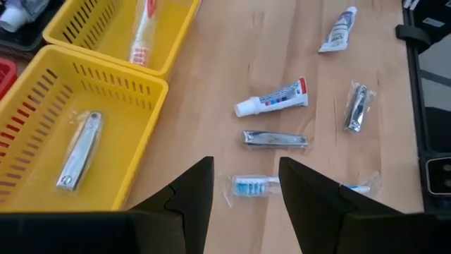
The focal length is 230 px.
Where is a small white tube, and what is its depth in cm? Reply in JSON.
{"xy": [338, 29], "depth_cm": 32.8}
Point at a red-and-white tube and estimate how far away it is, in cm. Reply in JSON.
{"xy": [141, 32], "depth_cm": 24.3}
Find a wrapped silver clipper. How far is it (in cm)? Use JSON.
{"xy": [79, 149], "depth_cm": 21.4}
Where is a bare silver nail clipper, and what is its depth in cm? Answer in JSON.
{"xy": [275, 138], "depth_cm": 25.9}
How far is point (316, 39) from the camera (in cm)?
33.8
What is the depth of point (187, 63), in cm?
28.3
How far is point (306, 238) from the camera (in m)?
0.079
